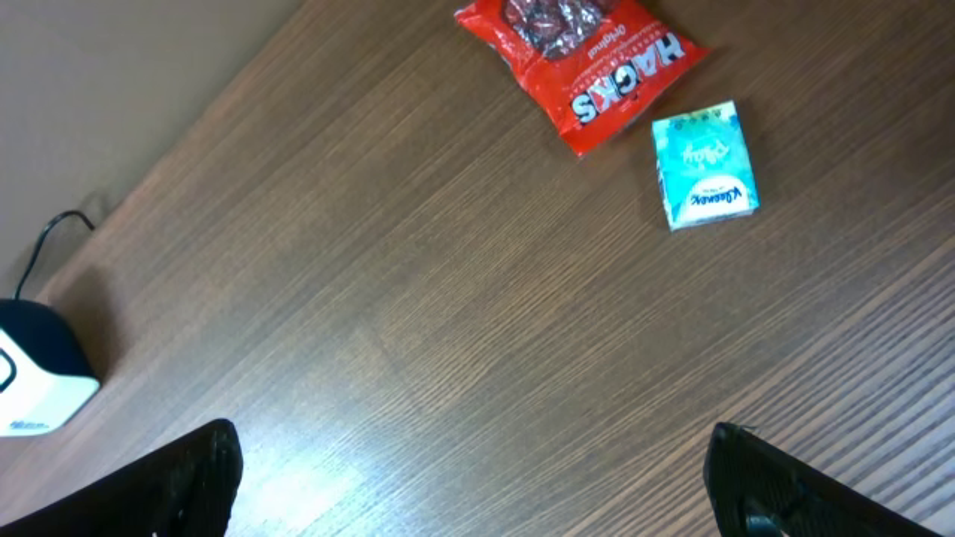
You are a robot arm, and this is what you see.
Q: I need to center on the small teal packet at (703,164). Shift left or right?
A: Right.
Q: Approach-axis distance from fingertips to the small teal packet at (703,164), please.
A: Approx. 24.4 cm.
